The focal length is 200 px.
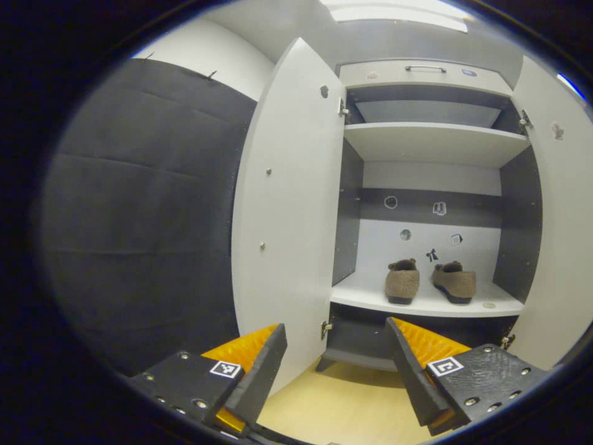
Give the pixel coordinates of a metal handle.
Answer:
(425, 68)

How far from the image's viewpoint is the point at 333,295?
431 millimetres

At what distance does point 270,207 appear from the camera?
250 millimetres

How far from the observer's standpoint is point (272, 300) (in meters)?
0.260

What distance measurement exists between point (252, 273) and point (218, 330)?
106.0 cm

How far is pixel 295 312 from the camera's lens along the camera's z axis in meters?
0.311

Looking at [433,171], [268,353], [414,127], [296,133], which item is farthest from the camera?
[433,171]

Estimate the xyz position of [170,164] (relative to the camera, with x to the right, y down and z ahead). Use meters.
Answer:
(-0.598, -0.296, 0.743)

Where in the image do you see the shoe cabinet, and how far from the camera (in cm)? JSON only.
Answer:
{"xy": [433, 143], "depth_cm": 40.6}

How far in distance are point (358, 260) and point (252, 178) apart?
1.810 feet

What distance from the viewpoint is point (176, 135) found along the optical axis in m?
0.736

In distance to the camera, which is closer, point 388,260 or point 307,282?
point 307,282

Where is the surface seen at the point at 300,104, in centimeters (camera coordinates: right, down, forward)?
(-0.2, -22.3, 27.4)

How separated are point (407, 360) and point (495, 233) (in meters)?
0.667

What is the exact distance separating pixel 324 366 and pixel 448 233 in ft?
2.077

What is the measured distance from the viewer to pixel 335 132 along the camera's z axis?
1.281 ft

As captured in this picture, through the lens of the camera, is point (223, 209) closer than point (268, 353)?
No

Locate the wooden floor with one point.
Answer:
[341,408]

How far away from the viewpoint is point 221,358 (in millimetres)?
79

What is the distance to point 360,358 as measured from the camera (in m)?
0.402
